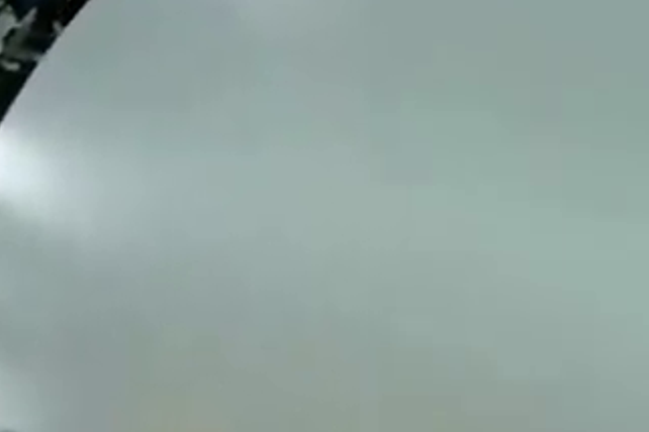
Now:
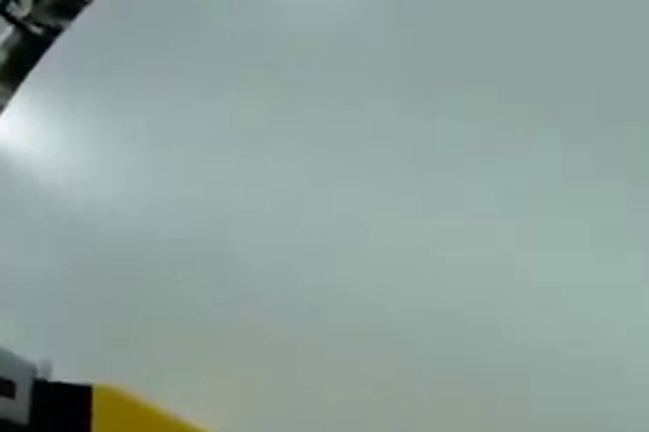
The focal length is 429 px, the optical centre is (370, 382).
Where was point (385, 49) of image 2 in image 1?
[353, 65]
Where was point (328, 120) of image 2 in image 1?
[299, 150]
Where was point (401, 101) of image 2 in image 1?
[372, 123]
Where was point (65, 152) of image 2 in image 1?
[48, 194]
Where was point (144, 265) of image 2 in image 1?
[131, 314]
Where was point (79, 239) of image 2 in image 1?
[68, 286]
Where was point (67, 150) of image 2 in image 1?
[50, 192]
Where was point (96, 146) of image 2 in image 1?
[76, 187]
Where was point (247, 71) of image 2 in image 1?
[216, 101]
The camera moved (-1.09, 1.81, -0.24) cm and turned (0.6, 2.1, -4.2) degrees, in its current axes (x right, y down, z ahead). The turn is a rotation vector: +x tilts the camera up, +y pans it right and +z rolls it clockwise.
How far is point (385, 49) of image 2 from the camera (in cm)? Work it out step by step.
In image 1: (353, 65)
Lens distortion: too large to triangulate
Depth ≈ 17.4 cm
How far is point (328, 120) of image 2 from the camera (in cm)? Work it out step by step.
In image 1: (299, 150)
Lens distortion: too large to triangulate
Depth ≈ 17.4 cm
